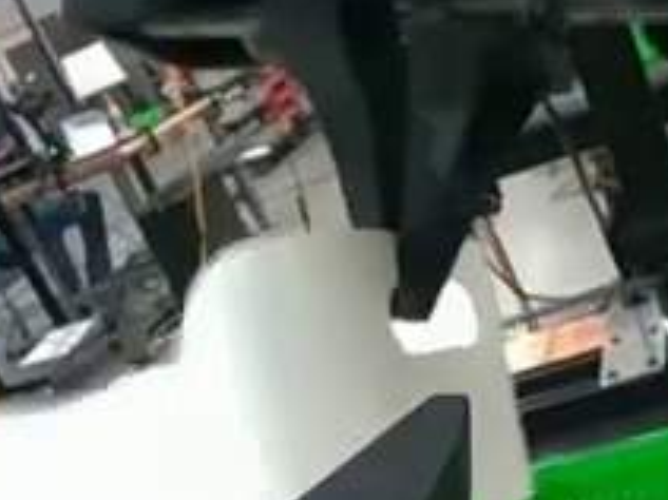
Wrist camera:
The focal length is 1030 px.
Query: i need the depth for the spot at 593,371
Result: 76.4 cm.
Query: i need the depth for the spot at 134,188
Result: 463.3 cm.
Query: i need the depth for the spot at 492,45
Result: 25.1 cm.
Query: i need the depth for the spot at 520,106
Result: 27.2 cm.
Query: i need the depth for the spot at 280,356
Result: 24.8 cm.
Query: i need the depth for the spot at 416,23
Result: 25.4 cm.
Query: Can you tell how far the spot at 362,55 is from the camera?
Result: 26.5 cm.
